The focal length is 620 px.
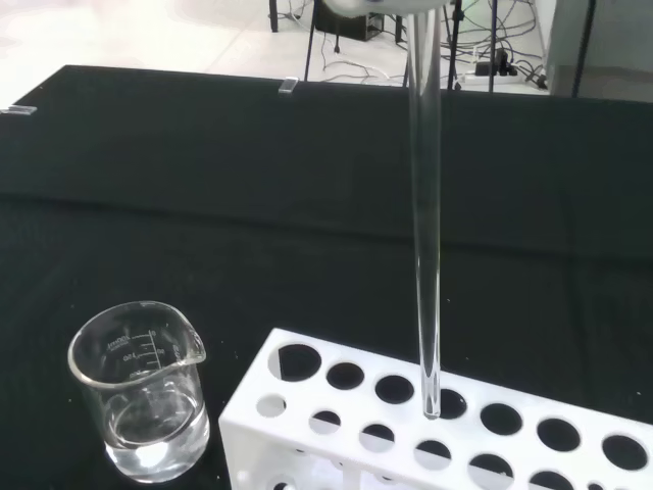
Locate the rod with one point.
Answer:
[427,205]

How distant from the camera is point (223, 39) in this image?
2872 mm

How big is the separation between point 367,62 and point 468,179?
7.162ft

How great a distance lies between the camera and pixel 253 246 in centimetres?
58.2

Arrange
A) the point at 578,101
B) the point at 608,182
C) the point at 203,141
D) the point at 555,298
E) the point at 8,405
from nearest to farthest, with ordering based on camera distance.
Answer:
the point at 8,405 < the point at 555,298 < the point at 608,182 < the point at 203,141 < the point at 578,101

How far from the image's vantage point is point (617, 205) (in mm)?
625

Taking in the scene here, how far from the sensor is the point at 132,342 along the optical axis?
0.400 m

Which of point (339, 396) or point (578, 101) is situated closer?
point (339, 396)

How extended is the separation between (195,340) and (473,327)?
23.5 cm

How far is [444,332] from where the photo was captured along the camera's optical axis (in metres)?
0.494

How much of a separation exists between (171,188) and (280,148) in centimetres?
13.7

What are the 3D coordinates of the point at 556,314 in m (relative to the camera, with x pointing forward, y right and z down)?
(0.506, 0.183, 0.056)

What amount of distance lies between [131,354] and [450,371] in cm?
22.6

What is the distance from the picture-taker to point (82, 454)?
41.3 centimetres

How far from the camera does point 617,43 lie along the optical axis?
6.775ft

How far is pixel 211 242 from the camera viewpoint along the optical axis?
1.932 feet

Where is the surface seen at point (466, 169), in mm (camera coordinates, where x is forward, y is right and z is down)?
(682, 150, -83)

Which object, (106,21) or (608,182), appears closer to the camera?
(608,182)

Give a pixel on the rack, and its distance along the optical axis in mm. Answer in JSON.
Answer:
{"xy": [439, 433], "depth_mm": 318}
